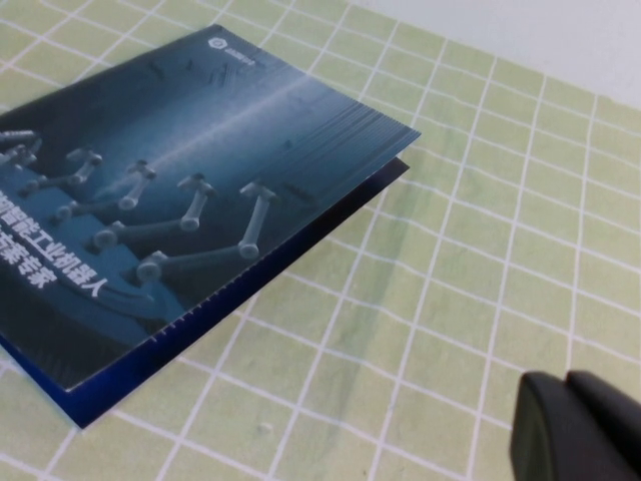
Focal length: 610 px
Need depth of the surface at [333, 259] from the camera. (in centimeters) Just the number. 39.6
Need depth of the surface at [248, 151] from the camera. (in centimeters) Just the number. 41.4
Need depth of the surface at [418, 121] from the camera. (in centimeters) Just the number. 50.2
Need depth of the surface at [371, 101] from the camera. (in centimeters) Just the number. 50.6
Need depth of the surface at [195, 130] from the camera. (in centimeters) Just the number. 41.8
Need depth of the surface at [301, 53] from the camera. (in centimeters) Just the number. 52.6
